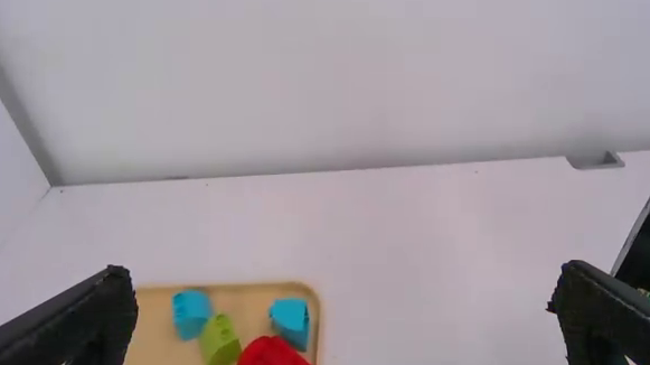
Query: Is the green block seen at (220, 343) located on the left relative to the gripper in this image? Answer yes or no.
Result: yes
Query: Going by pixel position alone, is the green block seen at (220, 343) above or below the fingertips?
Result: The green block seen at (220, 343) appears below the fingertips in the camera image.
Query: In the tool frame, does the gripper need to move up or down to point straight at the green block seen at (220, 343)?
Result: It's down.
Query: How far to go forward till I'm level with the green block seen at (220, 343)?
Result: Still 7.0 in.
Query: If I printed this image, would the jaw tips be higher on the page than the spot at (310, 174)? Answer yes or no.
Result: No.
